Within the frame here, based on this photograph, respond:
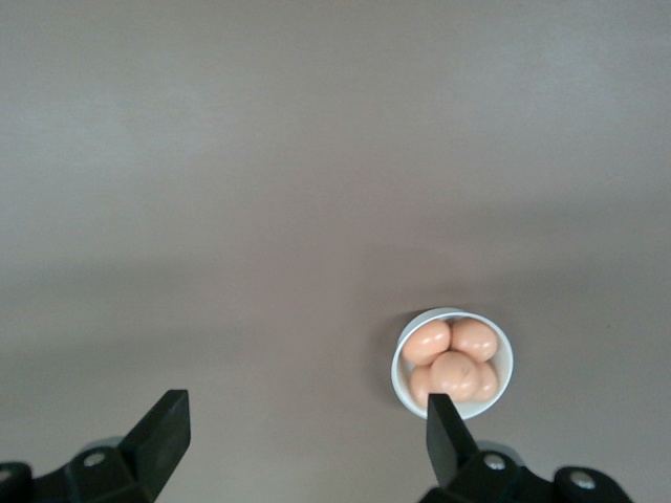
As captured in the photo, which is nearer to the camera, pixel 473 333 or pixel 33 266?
pixel 473 333

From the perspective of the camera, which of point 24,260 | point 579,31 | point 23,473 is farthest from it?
point 24,260

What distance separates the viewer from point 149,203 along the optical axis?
403 millimetres

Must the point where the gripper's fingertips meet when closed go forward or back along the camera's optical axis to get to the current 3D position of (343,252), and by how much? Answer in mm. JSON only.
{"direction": "forward", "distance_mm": 252}

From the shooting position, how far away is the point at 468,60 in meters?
0.375

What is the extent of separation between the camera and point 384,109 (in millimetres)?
384

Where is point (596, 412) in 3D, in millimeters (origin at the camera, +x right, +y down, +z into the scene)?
(295, 182, 460)

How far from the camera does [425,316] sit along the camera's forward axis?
0.408 m

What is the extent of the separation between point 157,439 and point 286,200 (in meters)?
0.301

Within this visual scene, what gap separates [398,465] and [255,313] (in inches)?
9.83

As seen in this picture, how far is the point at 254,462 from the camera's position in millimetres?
473

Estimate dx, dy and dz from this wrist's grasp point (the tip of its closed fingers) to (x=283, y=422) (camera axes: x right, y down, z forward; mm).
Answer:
(-51, 134, 297)

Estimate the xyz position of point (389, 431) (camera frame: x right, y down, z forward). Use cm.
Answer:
(5.9, 20.5, 46.5)

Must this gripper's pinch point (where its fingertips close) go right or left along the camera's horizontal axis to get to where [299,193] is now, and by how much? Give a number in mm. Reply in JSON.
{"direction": "left", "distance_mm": 27}

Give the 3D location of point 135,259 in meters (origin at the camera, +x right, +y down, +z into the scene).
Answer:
(-0.209, 0.006, 0.416)

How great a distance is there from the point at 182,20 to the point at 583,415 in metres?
0.588

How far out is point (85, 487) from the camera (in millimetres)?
95

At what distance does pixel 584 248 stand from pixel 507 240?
0.081 m

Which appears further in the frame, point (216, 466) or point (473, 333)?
point (216, 466)

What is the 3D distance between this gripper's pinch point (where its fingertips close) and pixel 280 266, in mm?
264

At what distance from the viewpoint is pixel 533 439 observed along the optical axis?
0.468 meters

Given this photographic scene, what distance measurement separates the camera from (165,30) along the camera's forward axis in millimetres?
367

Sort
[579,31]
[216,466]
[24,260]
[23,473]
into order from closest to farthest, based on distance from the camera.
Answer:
[23,473] → [579,31] → [24,260] → [216,466]

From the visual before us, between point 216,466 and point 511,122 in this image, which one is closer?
point 511,122

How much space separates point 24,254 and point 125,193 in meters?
0.128

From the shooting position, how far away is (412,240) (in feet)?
1.357

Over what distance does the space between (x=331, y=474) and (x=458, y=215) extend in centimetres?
33.4
